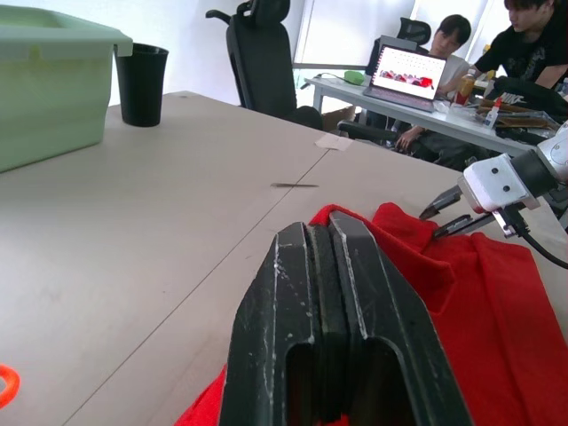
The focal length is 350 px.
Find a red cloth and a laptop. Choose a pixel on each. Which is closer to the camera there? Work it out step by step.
Red cloth: at (477, 284), depth ≈ 33.4 cm
Laptop: at (406, 75), depth ≈ 179.4 cm
Comparison: 33.4 < 179.4
Closer to the camera: red cloth
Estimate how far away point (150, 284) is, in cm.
27.3
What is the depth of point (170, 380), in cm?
21.8
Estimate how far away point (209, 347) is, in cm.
24.5
